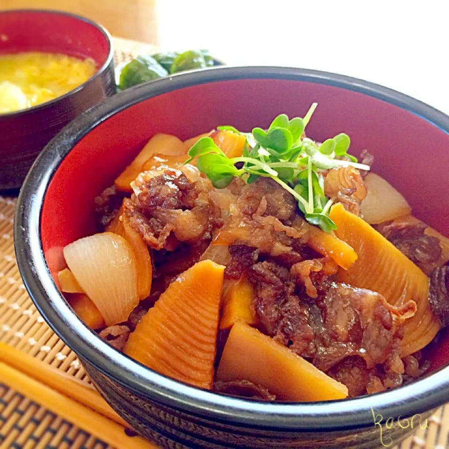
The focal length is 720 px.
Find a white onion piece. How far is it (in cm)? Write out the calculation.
Location: (105, 273)
Edges: (87, 237), (126, 318)
Apparent size = sqrt((126 - 87)^2 + (318 - 237)^2) = 90 px
Actual size: about 3.0 cm
Distance from the camera = focal length * actual size / apparent size = 720 * 3.0 / 90 = 24.0 cm
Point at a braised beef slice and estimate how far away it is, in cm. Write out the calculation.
Location: (327, 318)
Edges: (255, 294), (398, 343)
Apparent size = sqrt((398 - 255)^2 + (343 - 294)^2) = 151 px
Actual size: about 4.7 cm
Distance from the camera = focal length * actual size / apparent size = 720 * 4.7 / 151 = 22.4 cm
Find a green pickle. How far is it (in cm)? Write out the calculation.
Location: (141, 71)
Edges: (119, 79), (160, 65)
Apparent size = sqrt((160 - 119)^2 + (79 - 65)^2) = 43 px
Actual size: about 2.2 cm
Distance from the camera = focal length * actual size / apparent size = 720 * 2.2 / 43 = 36.8 cm
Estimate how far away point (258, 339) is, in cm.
21.8
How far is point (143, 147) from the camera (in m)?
0.29
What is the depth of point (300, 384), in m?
0.21
